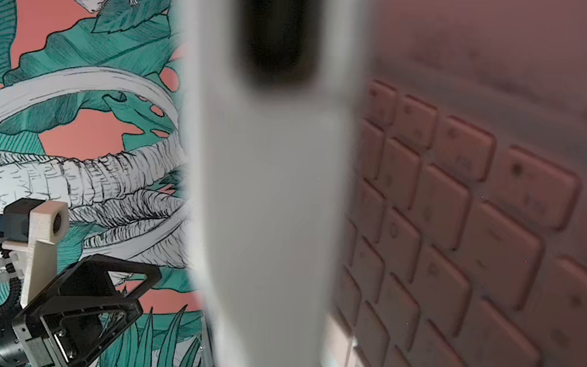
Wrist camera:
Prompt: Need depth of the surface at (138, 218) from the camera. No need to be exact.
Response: 78 centimeters from the camera.

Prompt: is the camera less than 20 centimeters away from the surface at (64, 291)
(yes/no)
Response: No

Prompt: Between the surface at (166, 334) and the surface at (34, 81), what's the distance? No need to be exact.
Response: The distance is about 58 centimeters.

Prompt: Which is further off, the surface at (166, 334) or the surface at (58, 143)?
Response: The surface at (166, 334) is the more distant one.

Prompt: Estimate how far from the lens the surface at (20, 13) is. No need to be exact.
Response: I'd estimate 59 centimeters.

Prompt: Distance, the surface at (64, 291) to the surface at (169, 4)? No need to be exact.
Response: The distance is about 52 centimeters.

